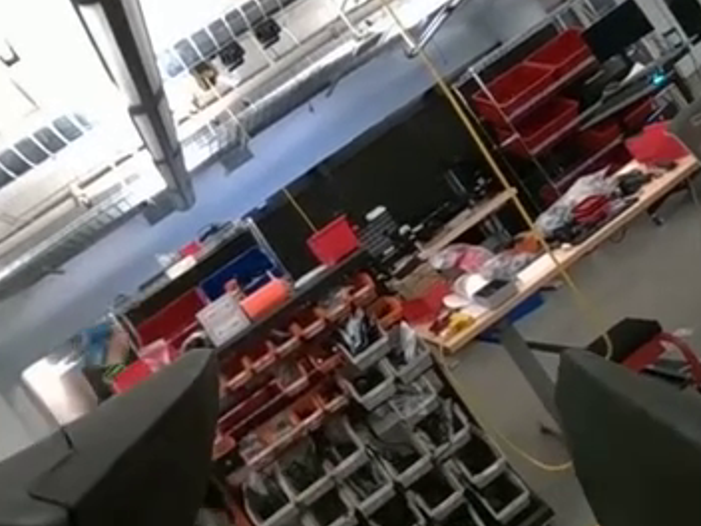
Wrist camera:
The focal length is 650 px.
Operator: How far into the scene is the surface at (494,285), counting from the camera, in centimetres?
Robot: Looks like 237.7cm.
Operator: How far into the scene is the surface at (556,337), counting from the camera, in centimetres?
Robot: Looks like 368.7cm.
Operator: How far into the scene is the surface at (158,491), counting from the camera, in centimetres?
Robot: Looks like 7.7cm.
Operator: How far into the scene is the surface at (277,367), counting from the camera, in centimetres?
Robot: Looks like 219.9cm.
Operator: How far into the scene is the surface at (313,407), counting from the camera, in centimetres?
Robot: Looks like 221.1cm.
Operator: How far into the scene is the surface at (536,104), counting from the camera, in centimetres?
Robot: Looks like 467.8cm.
